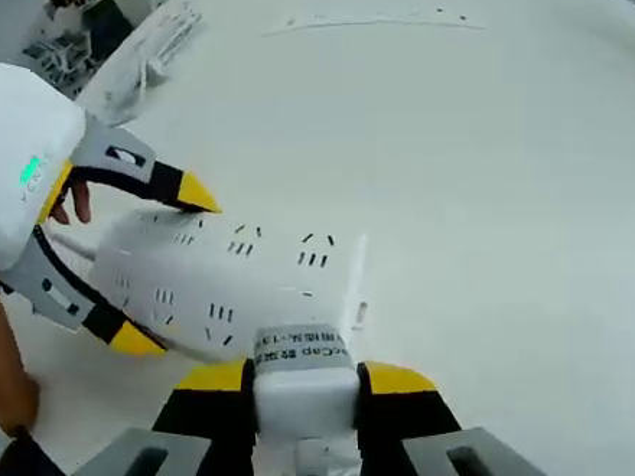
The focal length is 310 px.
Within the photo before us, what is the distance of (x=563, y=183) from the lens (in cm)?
17.6

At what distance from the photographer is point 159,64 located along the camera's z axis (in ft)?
1.125

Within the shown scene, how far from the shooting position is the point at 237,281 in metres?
0.167

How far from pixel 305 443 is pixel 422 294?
116 mm

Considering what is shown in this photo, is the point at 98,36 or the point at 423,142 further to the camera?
the point at 98,36

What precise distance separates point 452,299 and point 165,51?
19.54 inches

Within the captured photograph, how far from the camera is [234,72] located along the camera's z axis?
0.307 meters

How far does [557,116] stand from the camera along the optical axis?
20.0 centimetres

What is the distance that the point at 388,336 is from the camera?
0.166 meters

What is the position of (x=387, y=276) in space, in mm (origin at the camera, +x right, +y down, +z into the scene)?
(43, 23, 181)

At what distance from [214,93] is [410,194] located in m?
0.241

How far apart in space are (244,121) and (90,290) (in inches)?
7.79

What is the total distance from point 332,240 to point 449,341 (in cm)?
9.1

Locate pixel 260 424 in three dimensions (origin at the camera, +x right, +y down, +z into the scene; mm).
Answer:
(-17, 59, 82)

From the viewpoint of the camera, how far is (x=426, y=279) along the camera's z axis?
0.574 ft

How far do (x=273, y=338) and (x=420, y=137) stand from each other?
0.184 m

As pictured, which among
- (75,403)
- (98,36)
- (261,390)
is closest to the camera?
(261,390)

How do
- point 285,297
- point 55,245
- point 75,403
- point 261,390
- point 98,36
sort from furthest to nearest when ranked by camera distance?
point 98,36 → point 55,245 → point 75,403 → point 285,297 → point 261,390

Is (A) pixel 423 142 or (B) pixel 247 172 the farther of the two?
(B) pixel 247 172

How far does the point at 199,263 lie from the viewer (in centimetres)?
17.8

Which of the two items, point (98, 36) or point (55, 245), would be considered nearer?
point (55, 245)

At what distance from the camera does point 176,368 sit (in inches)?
7.19

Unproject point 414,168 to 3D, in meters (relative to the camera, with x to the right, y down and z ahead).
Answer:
(0.070, -0.050, 0.207)
